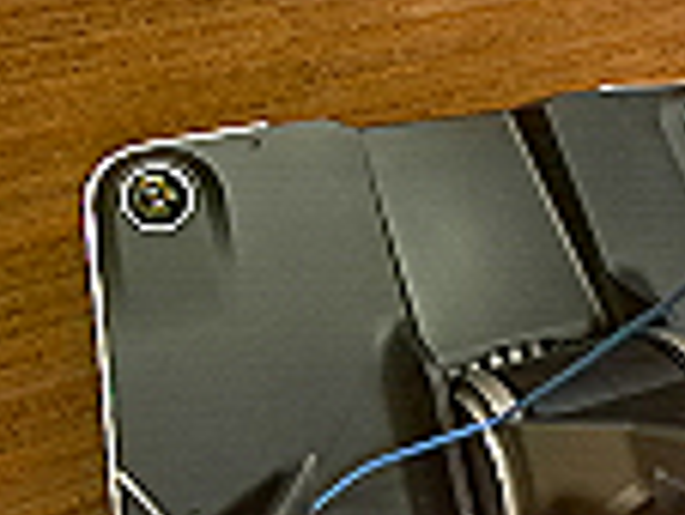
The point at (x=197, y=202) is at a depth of 45 centimeters.
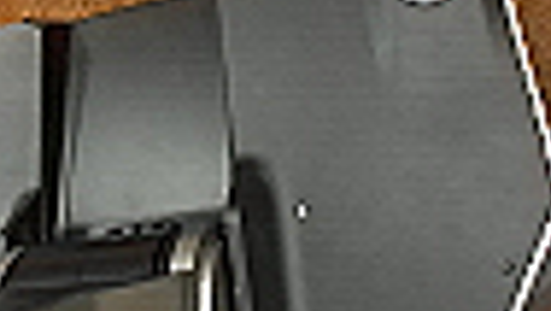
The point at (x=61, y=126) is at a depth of 51 centimeters.
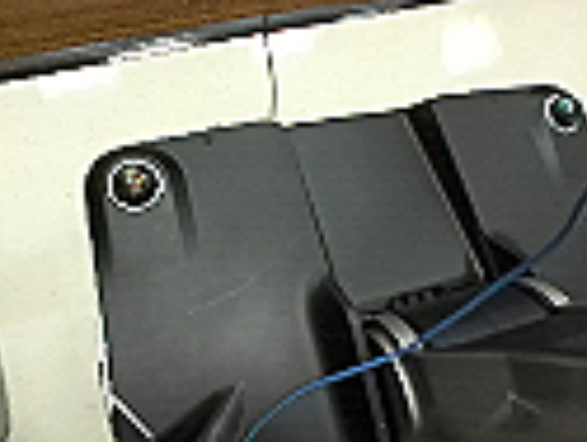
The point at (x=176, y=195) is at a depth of 45 centimeters.
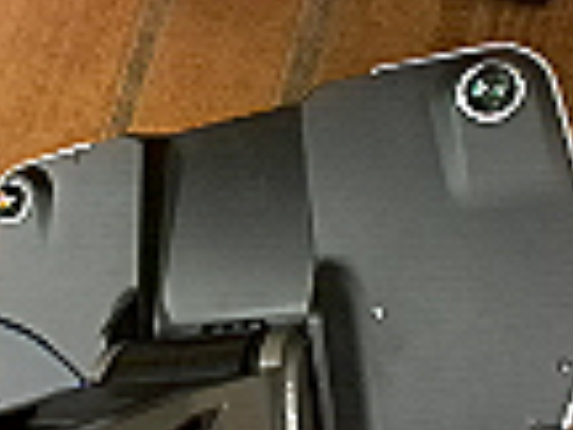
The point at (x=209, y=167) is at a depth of 53 centimeters.
